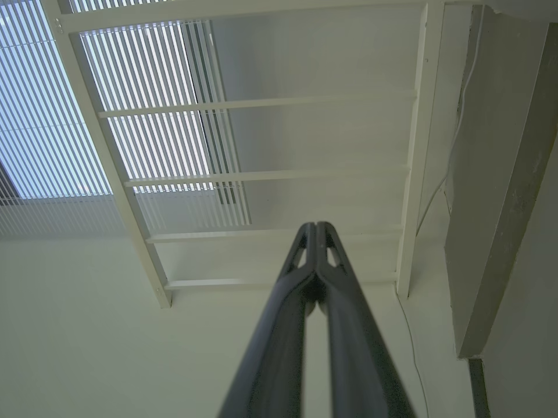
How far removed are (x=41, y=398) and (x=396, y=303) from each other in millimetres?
1253

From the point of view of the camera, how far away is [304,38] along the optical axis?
0.820m

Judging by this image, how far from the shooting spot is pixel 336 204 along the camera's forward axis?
102.1 cm

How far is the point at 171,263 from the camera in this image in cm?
107.4

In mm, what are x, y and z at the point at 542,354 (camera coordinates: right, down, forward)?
(594, 331, 565)

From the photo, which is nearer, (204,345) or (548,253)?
(548,253)

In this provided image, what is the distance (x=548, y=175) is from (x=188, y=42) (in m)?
0.897

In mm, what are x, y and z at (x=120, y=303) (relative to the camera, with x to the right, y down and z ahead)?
(-580, 347, 1088)

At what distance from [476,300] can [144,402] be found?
1.065 meters

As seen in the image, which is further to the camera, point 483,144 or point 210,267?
point 210,267

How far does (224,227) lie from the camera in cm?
108.5

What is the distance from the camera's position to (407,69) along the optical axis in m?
0.817

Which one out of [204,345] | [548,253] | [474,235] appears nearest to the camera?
[548,253]

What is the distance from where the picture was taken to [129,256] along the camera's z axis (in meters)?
1.158

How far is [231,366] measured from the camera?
926 millimetres

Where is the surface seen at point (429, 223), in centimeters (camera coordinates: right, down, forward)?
(53.7, 5.4, 96.3)

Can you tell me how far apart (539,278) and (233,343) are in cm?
87.7

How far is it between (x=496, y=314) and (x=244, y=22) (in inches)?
43.51

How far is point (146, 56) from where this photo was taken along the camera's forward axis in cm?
76.5

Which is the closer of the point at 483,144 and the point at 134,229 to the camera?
the point at 483,144

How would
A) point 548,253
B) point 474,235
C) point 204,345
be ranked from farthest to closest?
point 204,345, point 474,235, point 548,253

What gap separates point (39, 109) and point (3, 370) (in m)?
0.957

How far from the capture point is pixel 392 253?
0.949 meters
